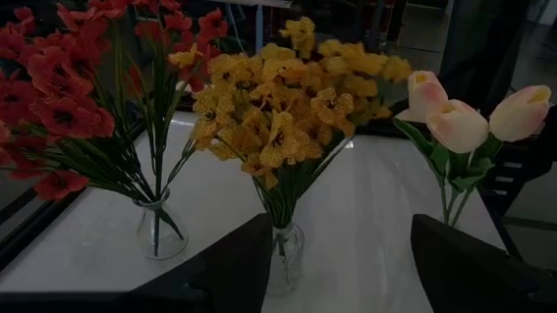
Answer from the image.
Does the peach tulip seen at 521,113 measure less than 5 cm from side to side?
Yes.
